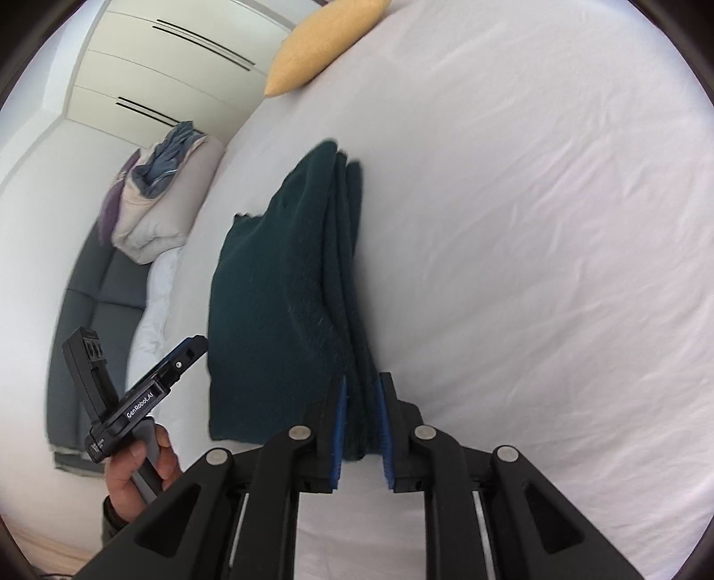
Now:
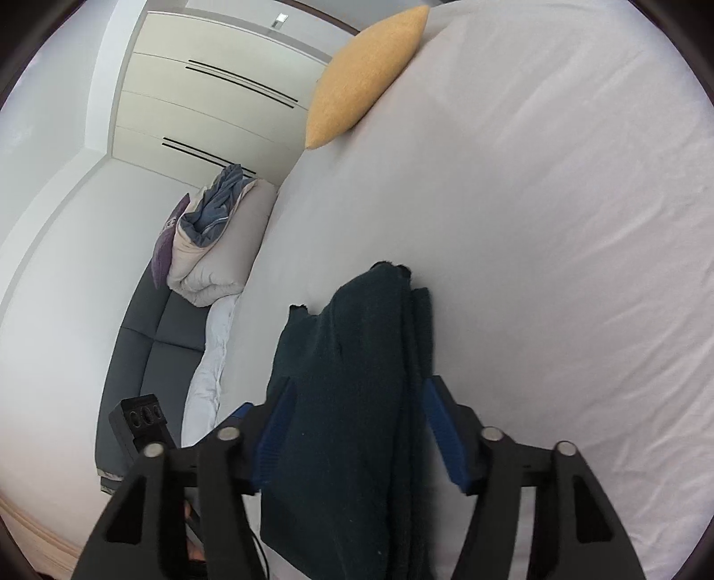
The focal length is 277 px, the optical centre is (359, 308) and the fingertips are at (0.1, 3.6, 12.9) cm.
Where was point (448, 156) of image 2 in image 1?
[385, 92]
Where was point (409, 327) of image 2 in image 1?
[342, 179]
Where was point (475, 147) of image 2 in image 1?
[408, 82]
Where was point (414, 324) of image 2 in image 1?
[346, 179]
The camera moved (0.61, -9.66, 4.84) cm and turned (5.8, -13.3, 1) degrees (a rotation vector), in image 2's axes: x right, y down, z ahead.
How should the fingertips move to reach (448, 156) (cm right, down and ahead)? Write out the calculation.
Match in image 1: (385, 92)
Lens distortion: too large to triangulate
Depth by eye ≈ 22.3 cm
Right of the camera ≈ 8.4 cm
Down from the camera ≈ -14.4 cm
From the fingertips = (right, down, depth) - fingertips = (8.4, -14.4, 22.3) - (0.1, 3.6, 12.9) = (8.3, -18.0, 9.4) cm
If I closed now, would that point be between the fingertips? no
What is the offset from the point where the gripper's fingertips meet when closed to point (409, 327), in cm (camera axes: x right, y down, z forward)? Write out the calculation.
Match in image 1: (342, 179)
Lens distortion: too large to triangulate
Depth by eye ≈ 18.3 cm
Right of the camera = (x - centre x) * depth / focal length = (409 - 359) * 18.3 / 277 = 3.3 cm
Down from the camera = (y - centre y) * depth / focal length = (327 - 308) * 18.3 / 277 = 1.3 cm
From the fingertips = (right, down, depth) - fingertips = (3.3, 1.3, 18.3) - (0.1, 3.6, 12.9) = (3.2, -2.3, 5.4) cm
If I closed now, would that point be between the fingertips? no
